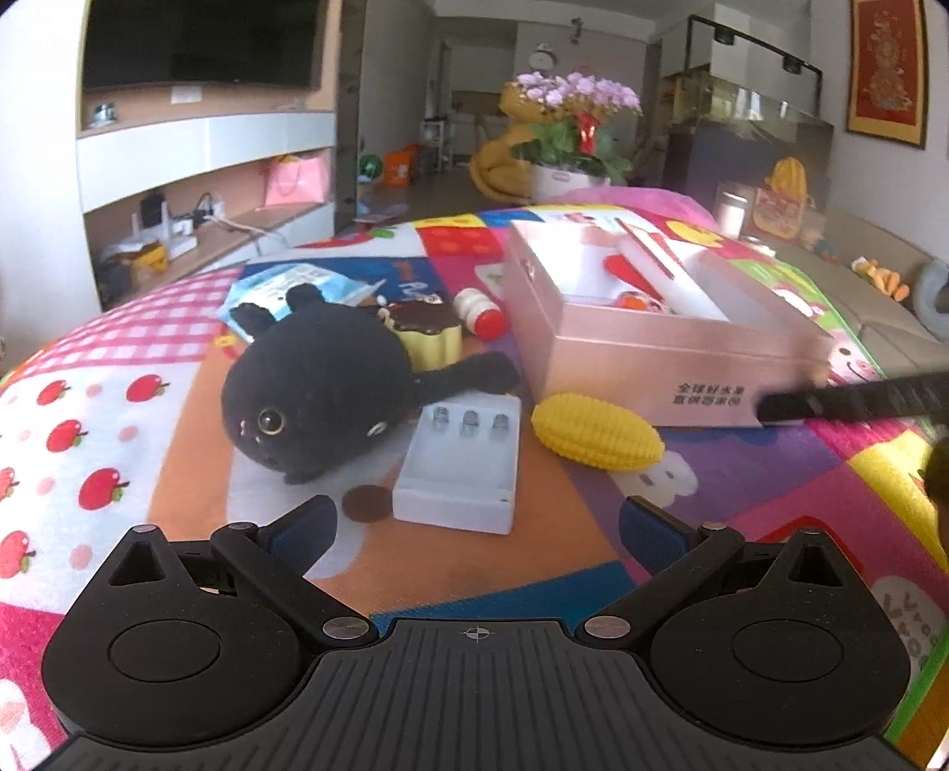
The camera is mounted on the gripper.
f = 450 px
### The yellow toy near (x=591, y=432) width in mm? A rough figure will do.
31

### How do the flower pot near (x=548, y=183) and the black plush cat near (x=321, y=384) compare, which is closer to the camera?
black plush cat

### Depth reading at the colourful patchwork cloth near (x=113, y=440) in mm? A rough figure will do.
184

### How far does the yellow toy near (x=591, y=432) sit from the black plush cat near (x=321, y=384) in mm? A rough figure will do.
119

